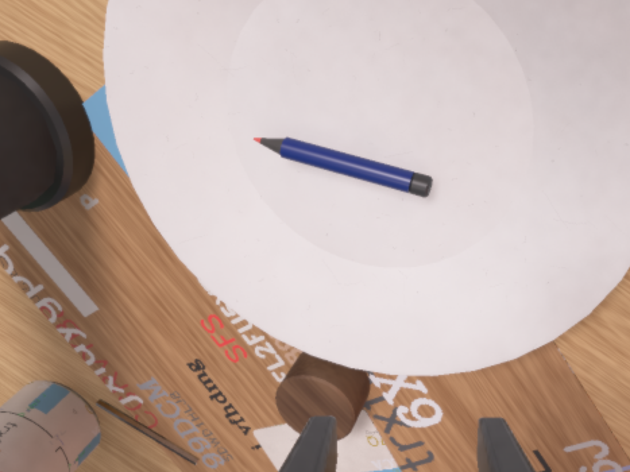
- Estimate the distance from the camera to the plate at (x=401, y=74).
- Its depth is about 10.8 inches.
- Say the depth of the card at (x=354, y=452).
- It's 15.7 inches away.
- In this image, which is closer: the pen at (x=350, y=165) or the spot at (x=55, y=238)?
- I'd say the pen at (x=350, y=165).
